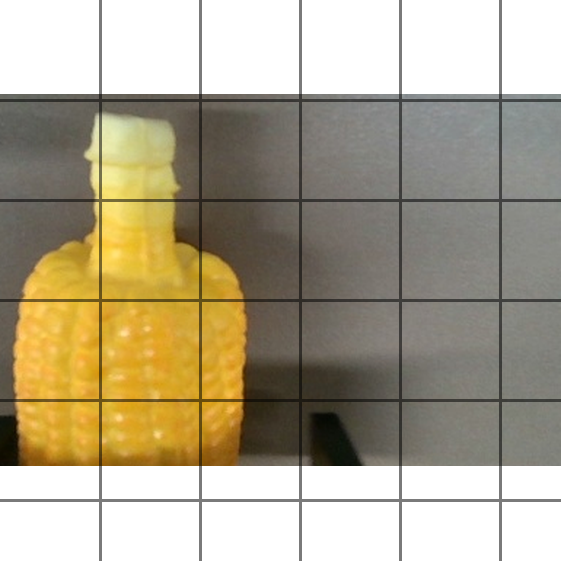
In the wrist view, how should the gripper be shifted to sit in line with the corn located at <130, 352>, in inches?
0.1 inches to the left, 1.6 inches up.
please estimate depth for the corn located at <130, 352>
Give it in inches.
About 4.3 inches.
